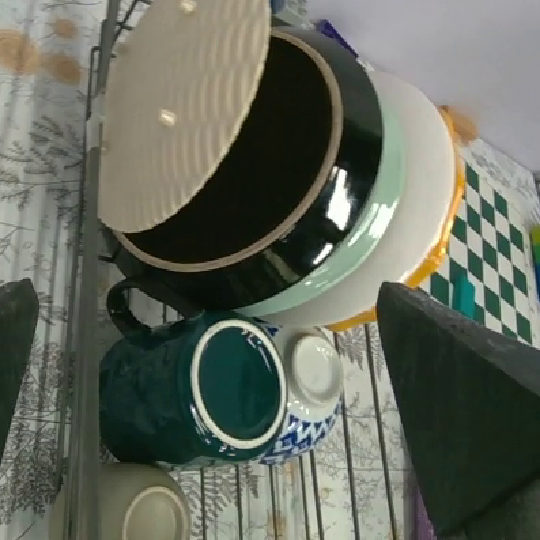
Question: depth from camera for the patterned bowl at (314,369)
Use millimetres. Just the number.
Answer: 406

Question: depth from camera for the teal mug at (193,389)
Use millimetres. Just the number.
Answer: 301

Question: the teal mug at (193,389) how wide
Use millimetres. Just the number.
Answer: 113

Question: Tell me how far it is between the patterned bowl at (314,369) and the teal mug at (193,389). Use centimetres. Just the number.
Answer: 13.3

